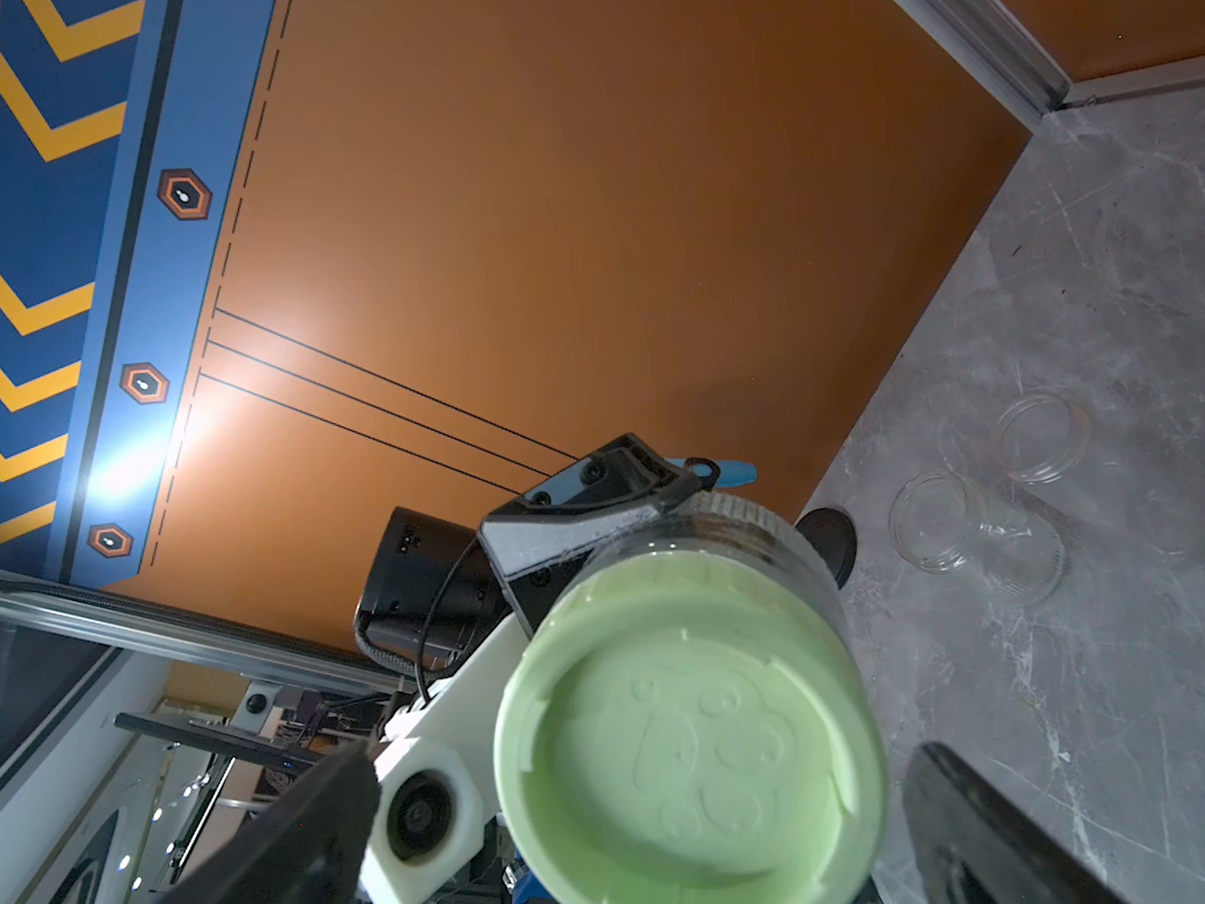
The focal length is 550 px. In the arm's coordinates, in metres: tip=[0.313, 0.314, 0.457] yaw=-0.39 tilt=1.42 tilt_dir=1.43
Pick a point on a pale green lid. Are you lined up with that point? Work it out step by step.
Pale green lid: at (690, 756)
Spot straight below the gripper: (792, 811)
Offset right in the image ≈ -0.009 m
Offset up in the image ≈ 0.009 m
Image right, in the arm's axes = (cos(yaw), sin(yaw)) = (cos(-0.39), sin(-0.39)) = (0.925, -0.380)
Image up, in the arm's axes = (-sin(yaw), cos(yaw)) = (0.380, 0.925)
Move = offset right × image right + offset up × image up = -0.009 × (0.925, -0.380) + 0.009 × (0.380, 0.925) = (-0.005, 0.012) m
New position = tip + move = (0.313, 0.314) + (-0.005, 0.012) = (0.308, 0.326) m
Length of the move = √((-0.005)² + 0.012²) = 0.013 m
Lined up (within 0.02 m)? 0.013 < 0.02, so yes
